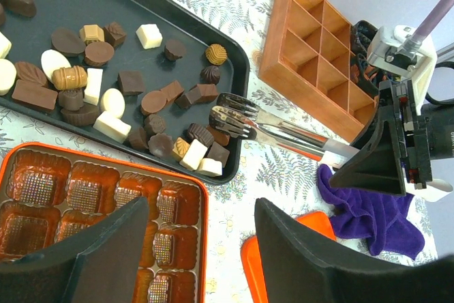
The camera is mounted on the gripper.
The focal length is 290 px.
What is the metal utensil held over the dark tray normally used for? It is normally used for gripping and picking up pieces of food.
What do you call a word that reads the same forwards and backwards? A palindrome.
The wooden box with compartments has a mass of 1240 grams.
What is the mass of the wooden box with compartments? The wooden box has a mass of 1240 grams.
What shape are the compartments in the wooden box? The compartments are roughly square.
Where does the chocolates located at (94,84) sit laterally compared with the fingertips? Left by 11.8 cm
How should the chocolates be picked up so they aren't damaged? Gently, without squeezing hard.
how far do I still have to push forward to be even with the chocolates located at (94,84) 18.6 cm
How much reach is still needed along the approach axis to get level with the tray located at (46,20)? 25.3 cm
